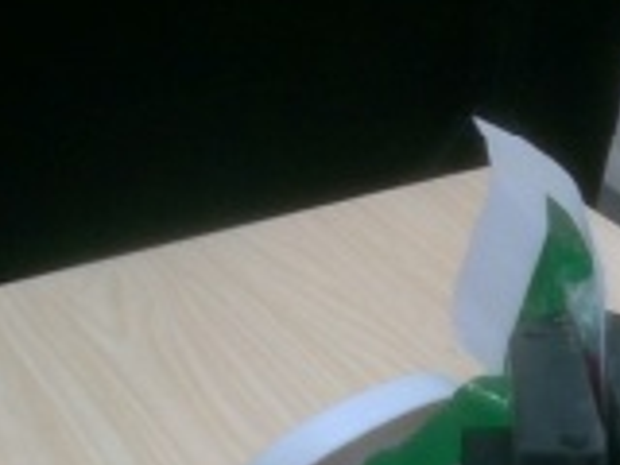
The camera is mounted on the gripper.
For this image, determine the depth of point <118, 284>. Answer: 53.9 cm
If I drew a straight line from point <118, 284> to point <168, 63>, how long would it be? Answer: 65.5 cm
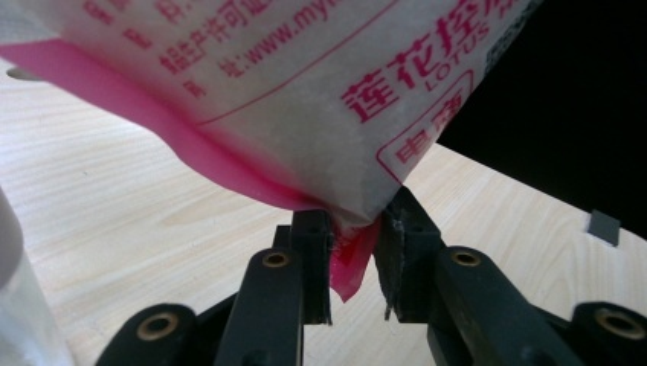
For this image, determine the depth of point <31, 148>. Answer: 21.7 cm
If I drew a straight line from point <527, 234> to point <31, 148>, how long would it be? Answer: 35.0 cm
